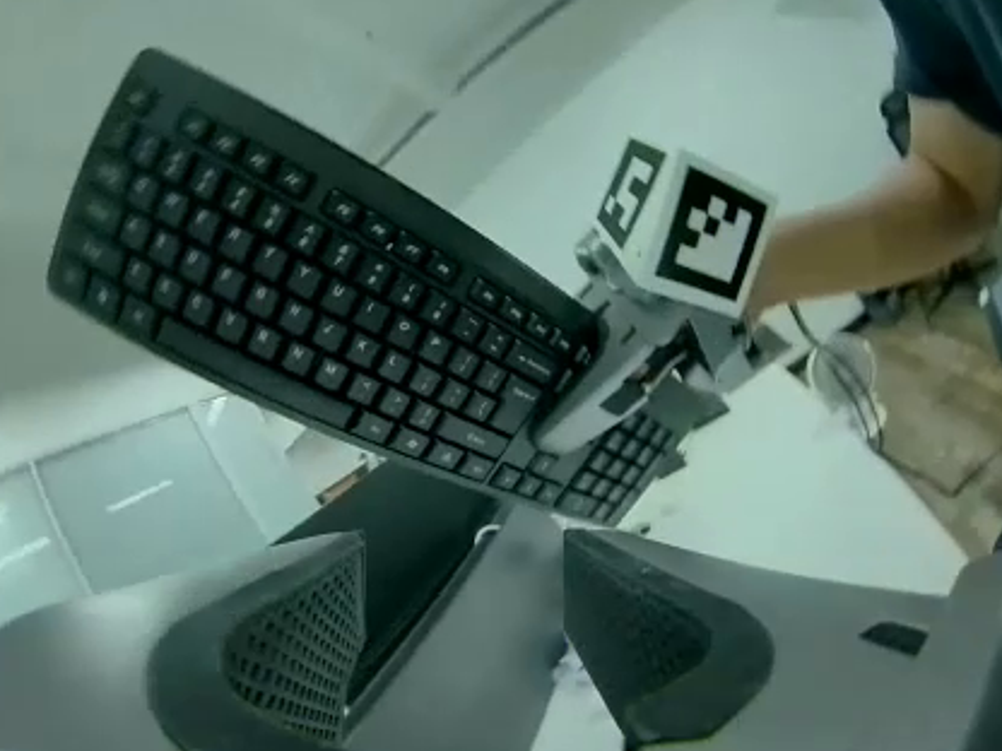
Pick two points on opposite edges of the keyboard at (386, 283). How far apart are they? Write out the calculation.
True span ≈ 12.9 cm
Edges: (310, 424), (431, 202)
Apparent span = √((431 - 310)² + (424 - 202)²) = 253 px
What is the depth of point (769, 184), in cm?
184.0
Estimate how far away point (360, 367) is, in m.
0.182
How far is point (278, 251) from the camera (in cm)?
15.3
